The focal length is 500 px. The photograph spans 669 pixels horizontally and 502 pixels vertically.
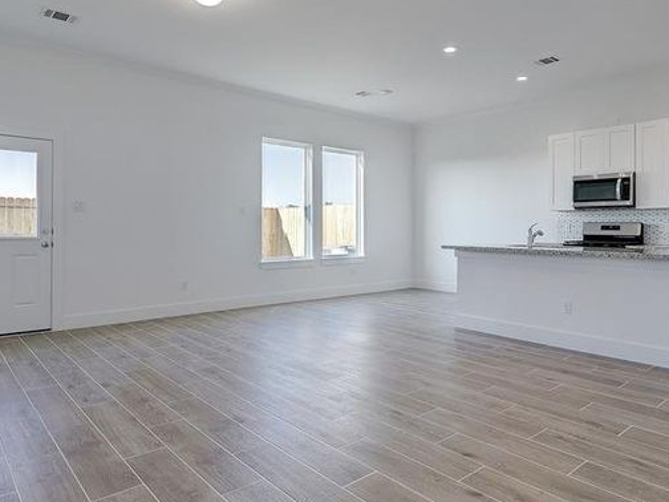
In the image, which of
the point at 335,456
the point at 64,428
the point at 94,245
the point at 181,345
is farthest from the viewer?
the point at 94,245

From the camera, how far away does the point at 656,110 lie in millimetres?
5543

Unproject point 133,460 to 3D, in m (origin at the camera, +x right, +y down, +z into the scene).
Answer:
(-0.94, 0.98, 2.51)

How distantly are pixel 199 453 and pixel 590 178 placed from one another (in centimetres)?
543

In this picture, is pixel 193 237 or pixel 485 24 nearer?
pixel 485 24

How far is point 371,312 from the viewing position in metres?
6.40

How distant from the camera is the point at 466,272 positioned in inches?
204

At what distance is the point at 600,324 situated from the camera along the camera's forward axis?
410 cm

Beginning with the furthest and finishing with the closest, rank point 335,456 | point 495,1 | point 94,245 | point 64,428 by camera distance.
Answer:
point 94,245, point 495,1, point 64,428, point 335,456

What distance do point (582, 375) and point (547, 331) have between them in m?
0.89

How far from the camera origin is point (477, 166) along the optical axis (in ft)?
25.5

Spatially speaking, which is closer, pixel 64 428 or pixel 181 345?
pixel 64 428

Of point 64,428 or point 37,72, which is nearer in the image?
point 64,428

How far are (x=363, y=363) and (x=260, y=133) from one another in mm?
4010

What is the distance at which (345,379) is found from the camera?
3.67 meters

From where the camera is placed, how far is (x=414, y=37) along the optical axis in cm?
473

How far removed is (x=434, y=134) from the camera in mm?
8496

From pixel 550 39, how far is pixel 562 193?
2271 mm

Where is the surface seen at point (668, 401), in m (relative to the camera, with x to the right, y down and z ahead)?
(2.11, 0.94, 3.05)

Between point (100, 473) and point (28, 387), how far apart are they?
1622mm

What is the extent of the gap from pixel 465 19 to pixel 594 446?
354cm

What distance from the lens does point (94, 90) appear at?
5589 mm

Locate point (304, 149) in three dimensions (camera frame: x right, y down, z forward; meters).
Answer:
(-0.42, -1.55, 7.54)
